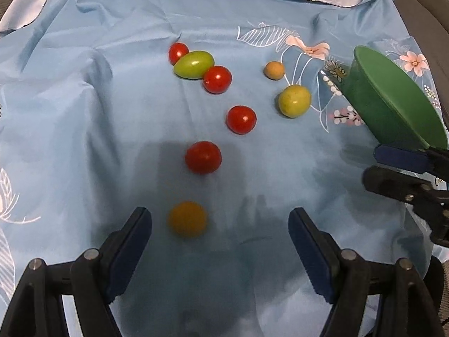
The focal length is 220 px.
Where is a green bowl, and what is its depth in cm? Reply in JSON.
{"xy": [389, 102], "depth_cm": 17.5}
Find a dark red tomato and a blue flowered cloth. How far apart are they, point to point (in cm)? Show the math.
Dark red tomato: at (203, 158), depth ≈ 16.7 cm
Blue flowered cloth: at (72, 125), depth ≈ 15.2 cm
Difference across the image ≈ 11.8 cm
Depth difference = 16.7 - 15.2 = 1.5 cm
Straight-line distance = √(difference across the image² + depth difference²) = √(11.8² + 1.5²) = 11.9 cm
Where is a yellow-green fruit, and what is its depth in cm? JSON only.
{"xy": [295, 101], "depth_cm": 21.7}
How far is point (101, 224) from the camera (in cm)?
11.8
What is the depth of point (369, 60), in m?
0.27
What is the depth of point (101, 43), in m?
0.21
